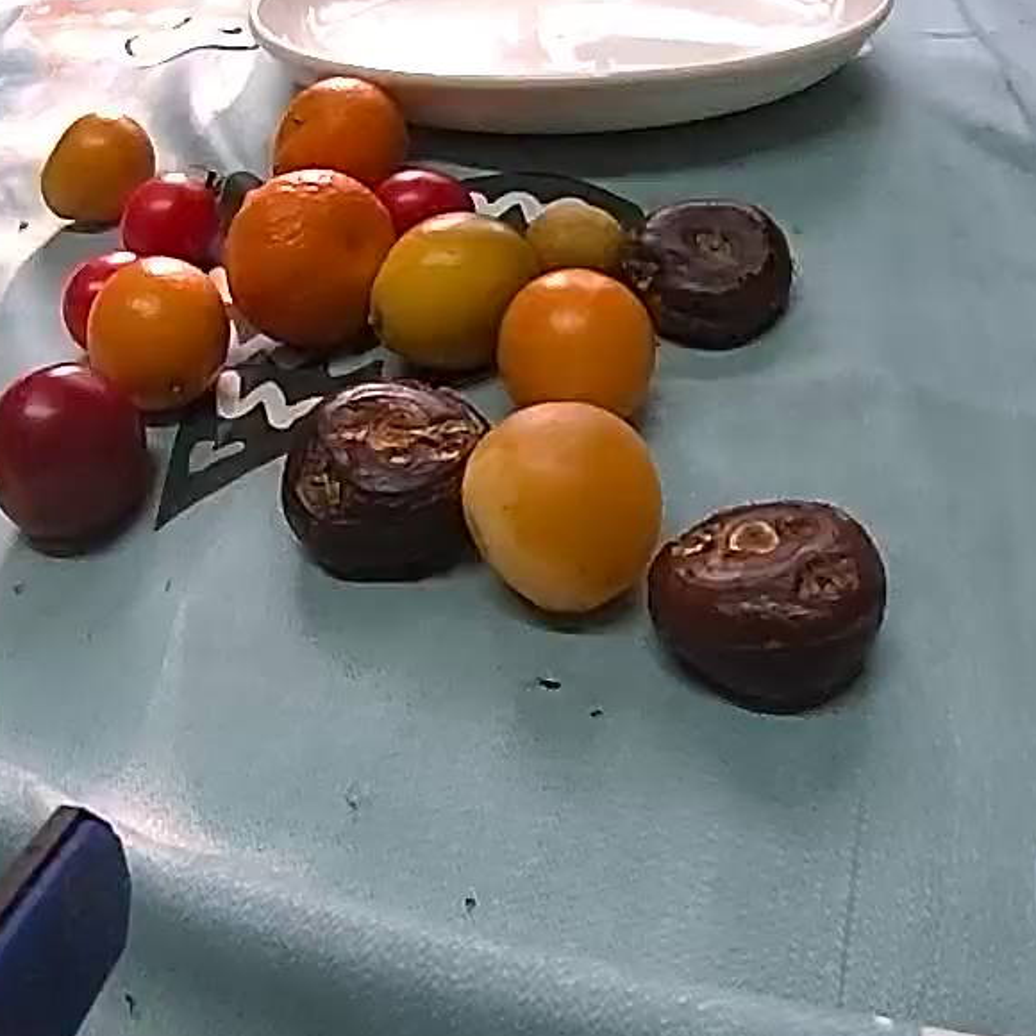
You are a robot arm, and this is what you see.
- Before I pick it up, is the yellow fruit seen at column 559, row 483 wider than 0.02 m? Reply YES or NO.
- YES
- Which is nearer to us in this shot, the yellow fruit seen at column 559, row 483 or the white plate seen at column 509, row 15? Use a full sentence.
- Looking at the yellow fruit seen at column 559, row 483 and the white plate seen at column 509, row 15, what sits nearer the lens is the yellow fruit.
